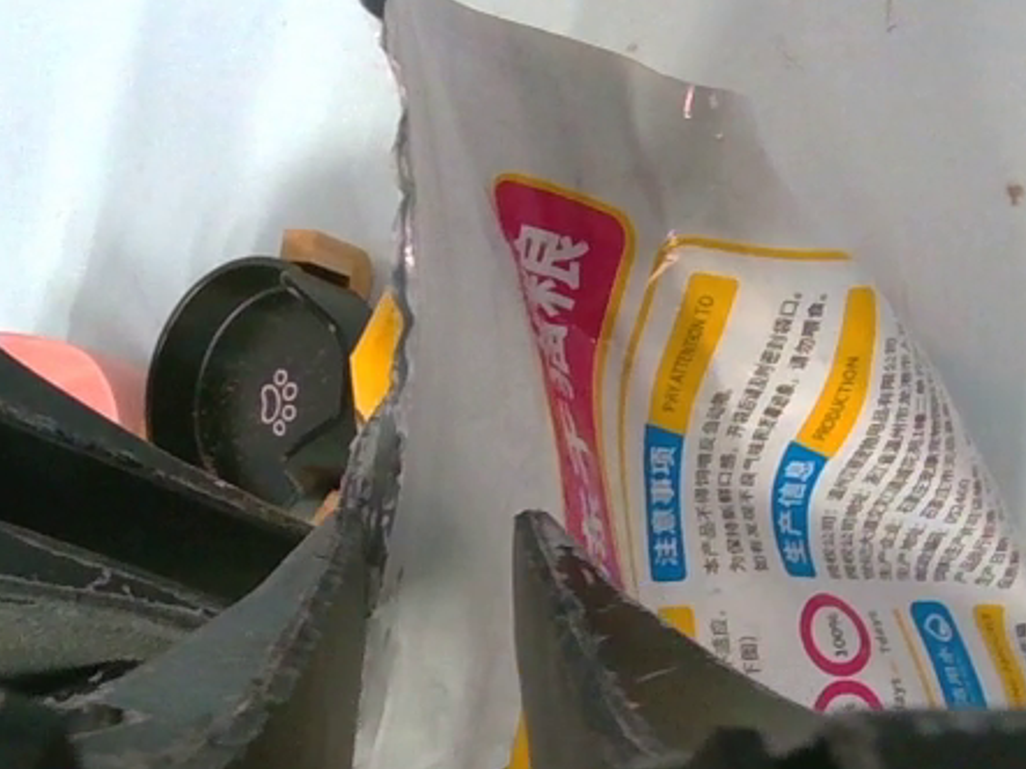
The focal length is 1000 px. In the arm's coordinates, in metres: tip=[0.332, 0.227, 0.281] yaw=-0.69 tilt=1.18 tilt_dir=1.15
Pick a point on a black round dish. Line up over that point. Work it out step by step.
Black round dish: pixel (248, 367)
Going straight down, the gripper lands at: (448, 535)
Offset right in the image: about -0.267 m
Offset up in the image: about 0.119 m
Image right, in the arm's axes = (cos(yaw), sin(yaw)) = (cos(-0.69), sin(-0.69)) = (0.771, -0.637)
Image up, in the arm's axes = (-sin(yaw), cos(yaw)) = (0.637, 0.771)
Move = offset right * image right + offset up * image up = -0.267 * (0.771, -0.637) + 0.119 * (0.637, 0.771) = (-0.130, 0.262) m
Target = tip + move = (0.332, 0.227) + (-0.130, 0.262) = (0.202, 0.489) m
Distance to move = sqrt((-0.130)^2 + 0.262^2) = 0.292 m
Lined up to begin with (within 0.02 m)? 0.292 >= 0.02, so no
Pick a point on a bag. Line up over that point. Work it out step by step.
Bag: pixel (670, 385)
Going straight down, the gripper lands at: (448, 535)
Offset right in the image: about 0.012 m
Offset up in the image: about 0.036 m
Image right, in the arm's axes = (cos(yaw), sin(yaw)) = (cos(-0.69), sin(-0.69)) = (0.771, -0.637)
Image up, in the arm's axes = (-sin(yaw), cos(yaw)) = (0.637, 0.771)
Move = offset right * image right + offset up * image up = 0.012 * (0.771, -0.637) + 0.036 * (0.637, 0.771) = (0.032, 0.020) m
Target = tip + move = (0.332, 0.227) + (0.032, 0.020) = (0.364, 0.247) m
Distance to move = sqrt(0.032^2 + 0.020^2) = 0.038 m
Lined up to begin with (within 0.02 m)? 0.038 >= 0.02, so no
